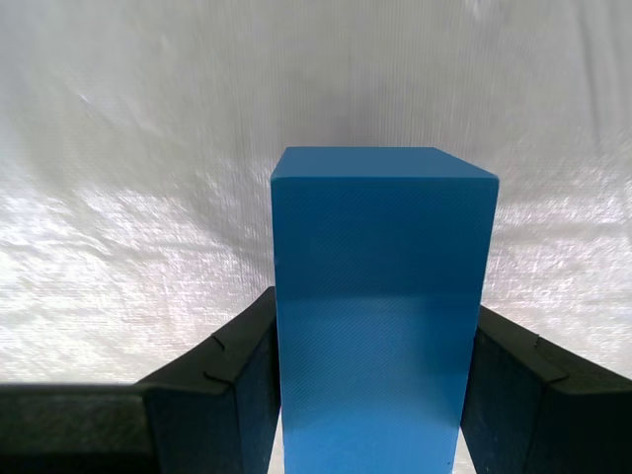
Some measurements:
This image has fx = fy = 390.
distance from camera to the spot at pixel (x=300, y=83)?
~4.5 inches
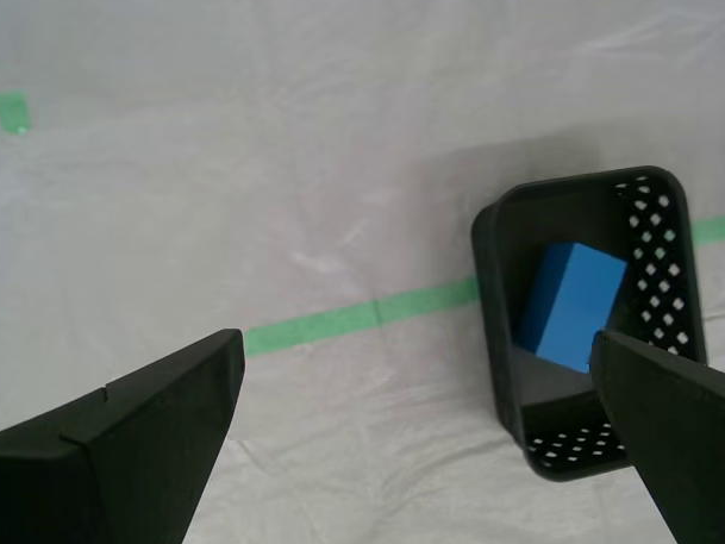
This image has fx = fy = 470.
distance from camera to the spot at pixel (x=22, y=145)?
~12.3 inches
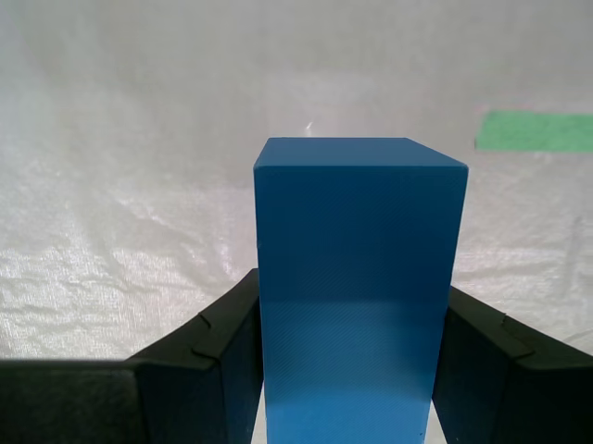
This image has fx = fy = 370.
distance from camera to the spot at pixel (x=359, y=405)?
~3.5 inches
